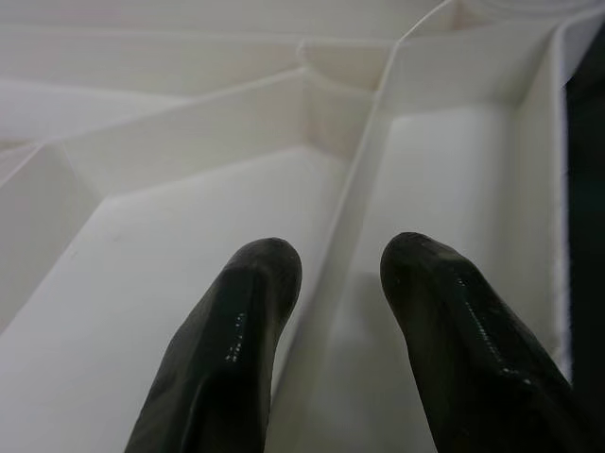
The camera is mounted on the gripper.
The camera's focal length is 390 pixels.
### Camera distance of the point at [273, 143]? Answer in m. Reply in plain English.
Approximately 0.174 m.

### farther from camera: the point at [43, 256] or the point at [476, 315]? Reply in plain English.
That would be the point at [43, 256].

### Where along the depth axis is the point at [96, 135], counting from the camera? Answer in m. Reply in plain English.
Roughly 0.171 m from the viewpoint.

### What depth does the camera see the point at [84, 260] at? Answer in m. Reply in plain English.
The point at [84, 260] sits about 0.167 m away.

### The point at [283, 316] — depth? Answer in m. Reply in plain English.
0.084 m from the camera.

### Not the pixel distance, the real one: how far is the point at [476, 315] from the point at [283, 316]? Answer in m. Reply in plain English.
0.040 m

